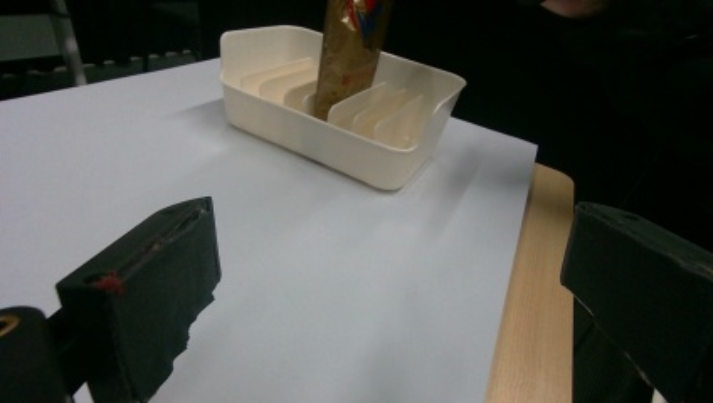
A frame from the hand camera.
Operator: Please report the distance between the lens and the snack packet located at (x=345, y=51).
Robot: 32 cm
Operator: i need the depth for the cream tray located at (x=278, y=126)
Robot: 36 cm
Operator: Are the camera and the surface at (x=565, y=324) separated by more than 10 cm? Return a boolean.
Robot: true
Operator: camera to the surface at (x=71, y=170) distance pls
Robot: 29 cm
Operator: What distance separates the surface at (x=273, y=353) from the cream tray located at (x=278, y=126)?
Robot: 23 cm
